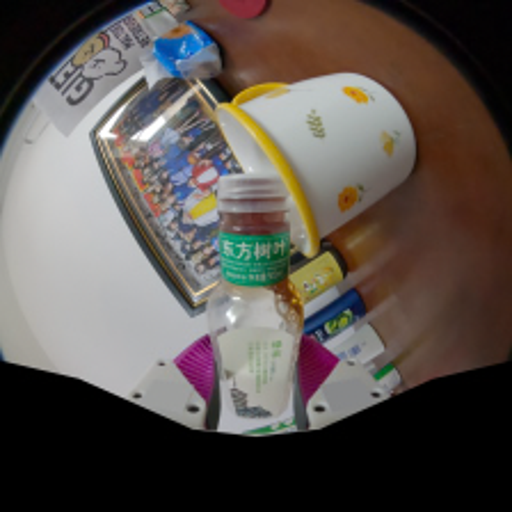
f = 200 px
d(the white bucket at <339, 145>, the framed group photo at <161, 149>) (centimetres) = 41.5
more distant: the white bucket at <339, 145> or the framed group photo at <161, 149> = framed group photo
